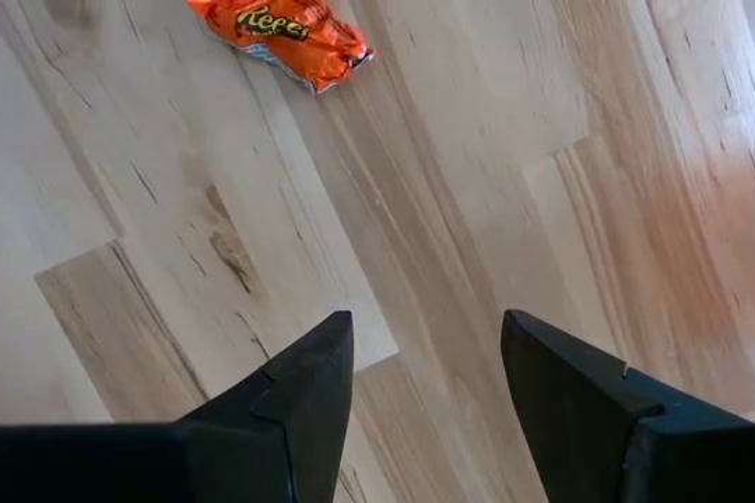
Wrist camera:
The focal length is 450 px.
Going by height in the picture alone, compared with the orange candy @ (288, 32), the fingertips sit lower.
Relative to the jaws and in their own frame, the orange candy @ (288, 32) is 5 cm left, 7 cm up and 10 cm forward.
